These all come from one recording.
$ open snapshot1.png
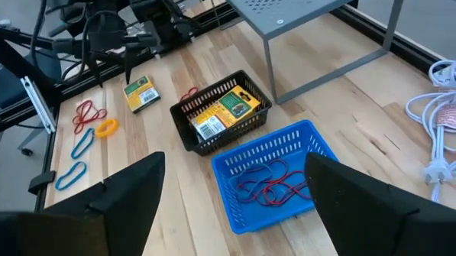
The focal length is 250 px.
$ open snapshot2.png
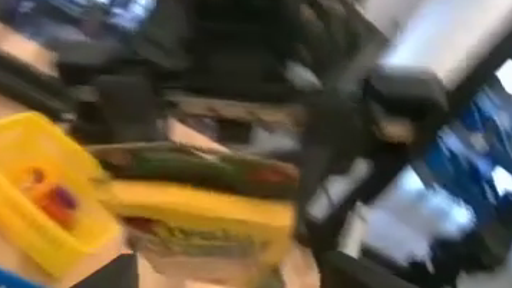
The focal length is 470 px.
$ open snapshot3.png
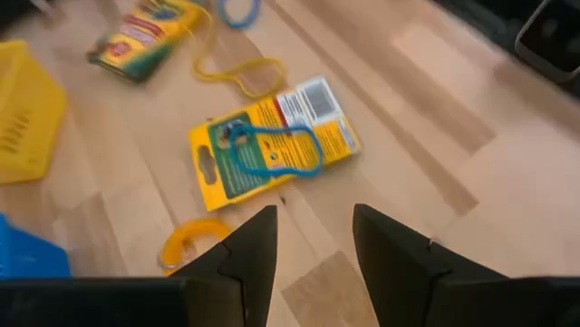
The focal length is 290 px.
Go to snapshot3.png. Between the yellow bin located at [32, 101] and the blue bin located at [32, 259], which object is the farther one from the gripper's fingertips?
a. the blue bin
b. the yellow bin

b.

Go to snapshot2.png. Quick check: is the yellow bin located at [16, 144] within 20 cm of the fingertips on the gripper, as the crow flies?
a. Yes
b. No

b.

